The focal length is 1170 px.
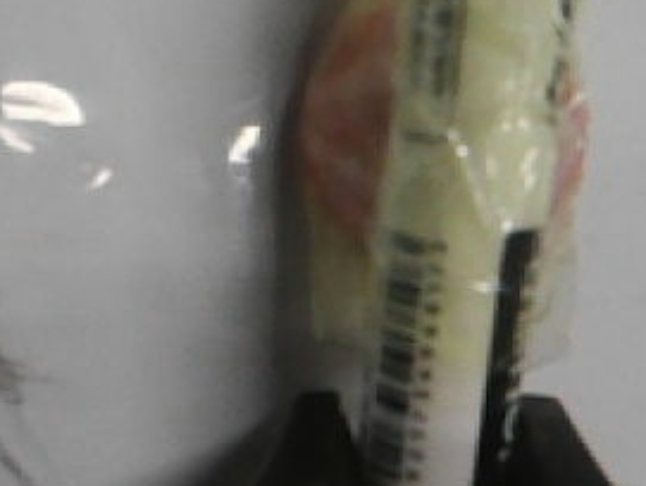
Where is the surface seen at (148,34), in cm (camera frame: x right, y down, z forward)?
(-1.7, -2.1, 11.6)

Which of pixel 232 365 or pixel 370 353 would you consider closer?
pixel 370 353

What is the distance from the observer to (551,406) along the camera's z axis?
4.36 inches

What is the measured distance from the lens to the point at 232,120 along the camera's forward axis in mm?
121

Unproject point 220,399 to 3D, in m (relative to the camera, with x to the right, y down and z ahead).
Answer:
(-0.011, 0.016, 0.127)

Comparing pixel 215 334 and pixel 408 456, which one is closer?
pixel 408 456

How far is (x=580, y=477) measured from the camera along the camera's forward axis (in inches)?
3.76

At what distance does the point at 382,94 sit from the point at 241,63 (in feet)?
0.063

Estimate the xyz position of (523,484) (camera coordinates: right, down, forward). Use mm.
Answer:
(16, 20, 96)

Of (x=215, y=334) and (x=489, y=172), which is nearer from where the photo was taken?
(x=489, y=172)

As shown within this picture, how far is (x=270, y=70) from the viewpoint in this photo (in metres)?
0.121

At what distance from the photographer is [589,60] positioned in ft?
0.433

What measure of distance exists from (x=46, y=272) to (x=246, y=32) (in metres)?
0.031

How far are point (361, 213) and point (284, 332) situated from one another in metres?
0.022

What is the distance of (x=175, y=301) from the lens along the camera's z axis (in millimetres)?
123

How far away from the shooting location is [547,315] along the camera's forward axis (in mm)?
136

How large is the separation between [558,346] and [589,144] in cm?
2.4

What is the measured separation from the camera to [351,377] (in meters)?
0.130

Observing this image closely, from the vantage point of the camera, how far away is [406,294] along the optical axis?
9.7cm

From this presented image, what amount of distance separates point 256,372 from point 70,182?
28 mm
